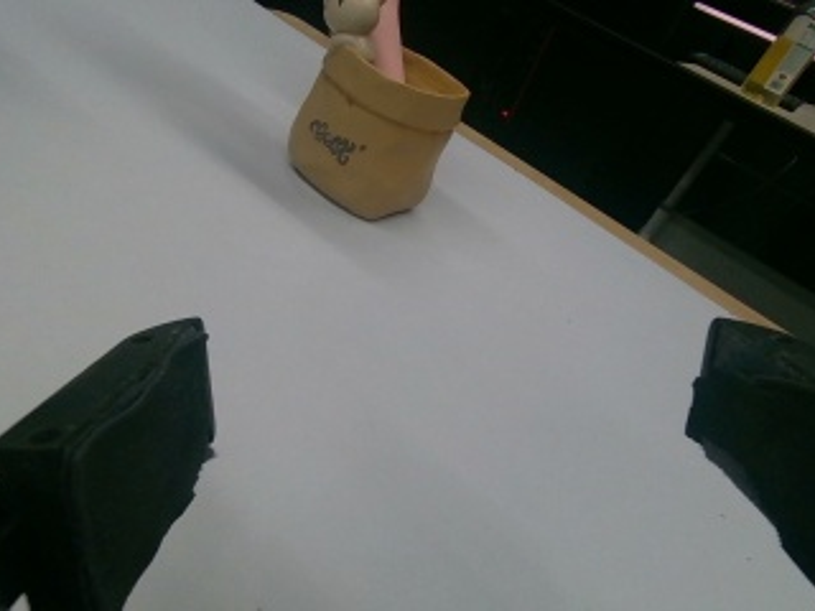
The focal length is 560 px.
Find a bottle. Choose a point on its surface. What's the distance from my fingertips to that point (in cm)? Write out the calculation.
Where the fingertips would meet: at (450, 337), depth ≈ 11.2 cm
Bottle: at (788, 49), depth ≈ 108.5 cm
Ahead = object depth - fingertip depth = 108.5 - 11.2 = 97.3 cm
Right of the fingertips ≈ 74.5 cm
Down from the fingertips ≈ -51.2 cm
Total distance = sqrt(ahead^2 + right^2 + down^2) = sqrt(97.3^2 + 74.5^2 + (-51.2)^2) = 132.8 cm
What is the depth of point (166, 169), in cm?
27.5
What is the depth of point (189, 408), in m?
0.079
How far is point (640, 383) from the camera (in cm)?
28.0
